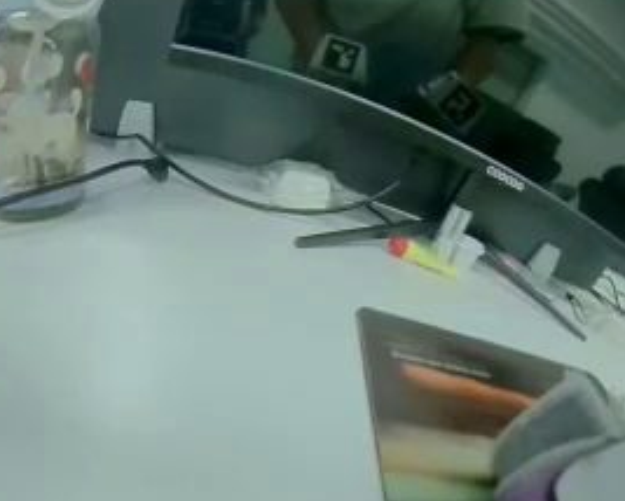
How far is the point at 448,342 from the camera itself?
21.7cm

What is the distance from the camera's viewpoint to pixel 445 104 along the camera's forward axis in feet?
0.995

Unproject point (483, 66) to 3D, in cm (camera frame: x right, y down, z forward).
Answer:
(13.5, -16.6, 28.7)

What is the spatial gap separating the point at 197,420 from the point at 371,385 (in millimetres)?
82

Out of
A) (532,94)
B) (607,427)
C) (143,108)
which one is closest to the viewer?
(607,427)

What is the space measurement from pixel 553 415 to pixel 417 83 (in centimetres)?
28.4

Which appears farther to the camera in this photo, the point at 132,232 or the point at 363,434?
the point at 132,232

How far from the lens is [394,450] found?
0.125 meters

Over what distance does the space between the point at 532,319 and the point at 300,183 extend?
27.3 cm

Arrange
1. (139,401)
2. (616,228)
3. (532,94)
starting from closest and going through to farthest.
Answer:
(139,401)
(532,94)
(616,228)

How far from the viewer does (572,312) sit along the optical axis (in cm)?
39.8

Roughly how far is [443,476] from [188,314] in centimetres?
14.6

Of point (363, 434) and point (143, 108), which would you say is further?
point (143, 108)

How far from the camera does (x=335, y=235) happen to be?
0.317 meters

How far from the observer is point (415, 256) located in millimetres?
341

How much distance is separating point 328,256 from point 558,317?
27.3 centimetres

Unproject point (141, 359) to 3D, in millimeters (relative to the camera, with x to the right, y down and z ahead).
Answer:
(-75, 42, 146)

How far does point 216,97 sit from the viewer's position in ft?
1.359

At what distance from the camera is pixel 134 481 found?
0.315ft

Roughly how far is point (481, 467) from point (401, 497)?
4.8cm

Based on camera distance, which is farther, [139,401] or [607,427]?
[139,401]

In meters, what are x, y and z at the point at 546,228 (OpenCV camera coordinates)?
(0.323, -0.051, 0.446)

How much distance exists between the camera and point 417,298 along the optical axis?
27.4 cm
